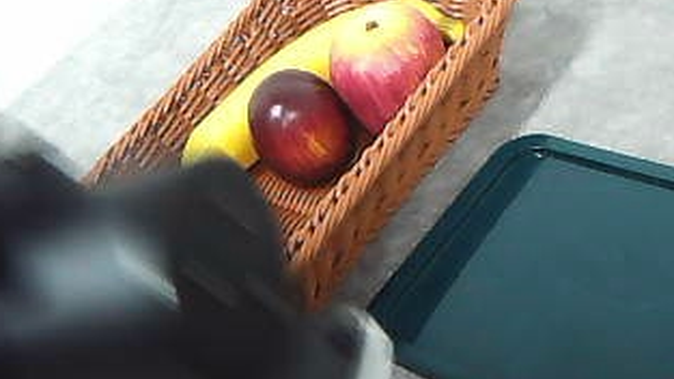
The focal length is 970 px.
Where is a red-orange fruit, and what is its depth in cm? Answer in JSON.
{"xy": [386, 61], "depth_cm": 54.2}
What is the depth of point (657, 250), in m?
0.48
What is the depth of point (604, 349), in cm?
45.2
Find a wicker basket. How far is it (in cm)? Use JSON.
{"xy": [436, 108], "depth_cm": 54.0}
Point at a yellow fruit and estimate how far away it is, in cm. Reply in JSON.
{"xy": [240, 121], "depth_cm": 58.3}
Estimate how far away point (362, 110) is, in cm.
55.9
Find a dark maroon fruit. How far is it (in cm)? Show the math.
Pixel: (300, 123)
Edges: (257, 151), (344, 103)
Apparent size = √((344 − 257)² + (151 − 103)²) = 99 px
Actual size ≈ 5.7 cm
Distance = focal length × actual size ÷ apparent size = 970 × 5.7 ÷ 99 = 55.8 cm
